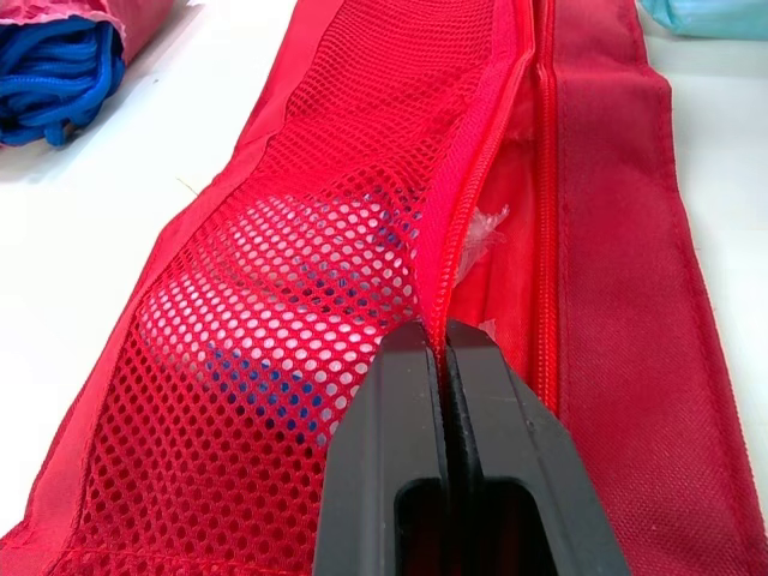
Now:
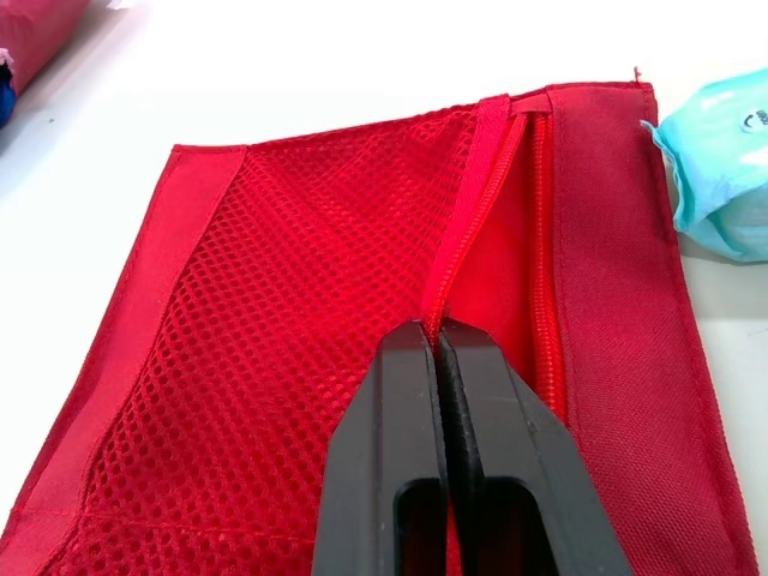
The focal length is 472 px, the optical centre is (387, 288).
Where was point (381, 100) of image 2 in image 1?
hidden
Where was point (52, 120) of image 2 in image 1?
[156, 80]
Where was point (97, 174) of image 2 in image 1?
[197, 111]
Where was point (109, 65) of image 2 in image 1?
[196, 41]
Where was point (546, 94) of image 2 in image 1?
out of view
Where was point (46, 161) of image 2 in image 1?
[152, 110]
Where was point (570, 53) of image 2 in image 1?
out of view
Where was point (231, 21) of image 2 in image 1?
out of view
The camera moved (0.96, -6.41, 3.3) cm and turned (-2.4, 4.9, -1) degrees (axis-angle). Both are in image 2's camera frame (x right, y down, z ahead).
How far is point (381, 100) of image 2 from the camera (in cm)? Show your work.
Match in image 1: hidden, so can't triangulate
Depth ≈ 20.4 cm
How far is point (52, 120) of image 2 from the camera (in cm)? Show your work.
Match in image 1: (156, 80)
Lens distortion: small
With the camera's turn undone = (156, 80) rotated by (2.4, -4.9, 1) degrees = (102, 41)
Parallax in y = 41 - 120 = -79 px
Pixels from centre = 41 - 288 = -247 px
Depth = (focal length * move down - pixels from centre * move ahead) / parallax = (472 * (-6.41) - (-247) * 3.3) / (-79) = (-3025.52 - (-815.1)) / (-79) = -2210.42 / (-79) = 28.0 cm
